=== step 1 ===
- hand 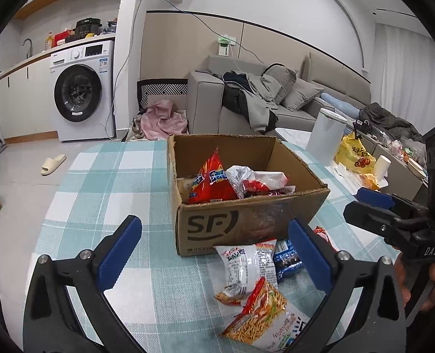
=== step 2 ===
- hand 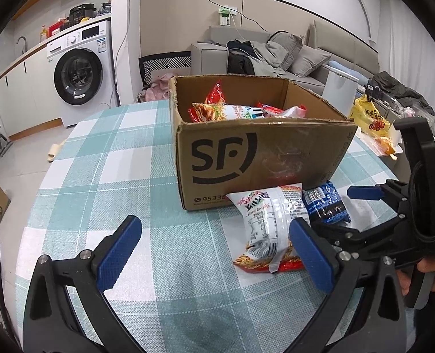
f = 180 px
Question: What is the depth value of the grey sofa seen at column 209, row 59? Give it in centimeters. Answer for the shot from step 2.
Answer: 96.0 centimetres

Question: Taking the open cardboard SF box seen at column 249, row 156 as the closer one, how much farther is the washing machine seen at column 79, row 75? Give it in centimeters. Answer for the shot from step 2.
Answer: 82.6 centimetres

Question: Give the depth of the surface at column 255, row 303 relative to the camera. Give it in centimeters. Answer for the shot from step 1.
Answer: 14.3 centimetres

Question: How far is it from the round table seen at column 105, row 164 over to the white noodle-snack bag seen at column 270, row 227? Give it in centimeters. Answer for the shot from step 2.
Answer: 24.8 centimetres

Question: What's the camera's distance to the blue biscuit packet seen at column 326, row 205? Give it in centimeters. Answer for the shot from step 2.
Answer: 16.7 centimetres

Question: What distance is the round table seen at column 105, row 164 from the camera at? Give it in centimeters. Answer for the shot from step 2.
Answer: 23.6 centimetres

